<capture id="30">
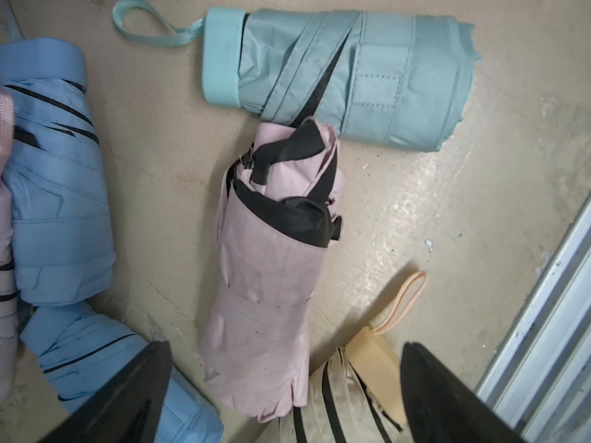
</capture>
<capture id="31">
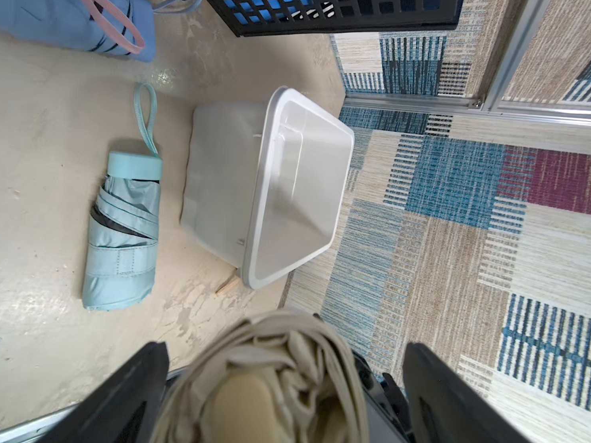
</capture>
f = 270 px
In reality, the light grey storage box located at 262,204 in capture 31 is 202 mm wide.
